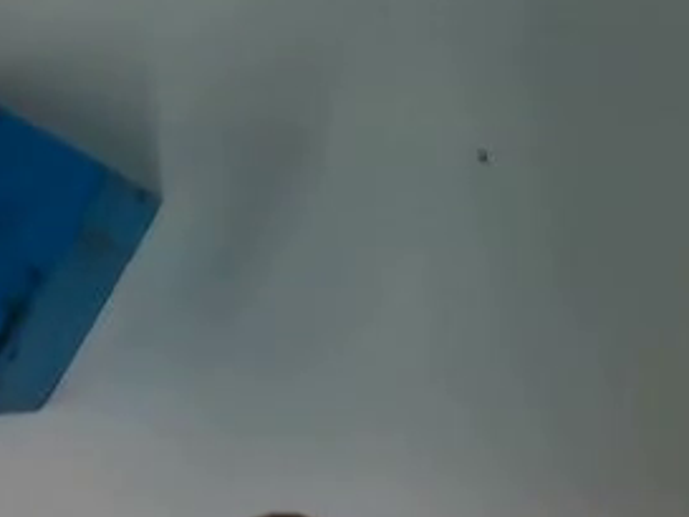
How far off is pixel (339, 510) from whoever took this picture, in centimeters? 30.4 cm.
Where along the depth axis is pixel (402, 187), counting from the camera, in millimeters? 309 mm.
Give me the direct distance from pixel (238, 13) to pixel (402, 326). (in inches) 2.9 in.
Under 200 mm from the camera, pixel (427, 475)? No.
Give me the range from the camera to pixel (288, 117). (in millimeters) 312 mm.
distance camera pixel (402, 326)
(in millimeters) 307 mm.
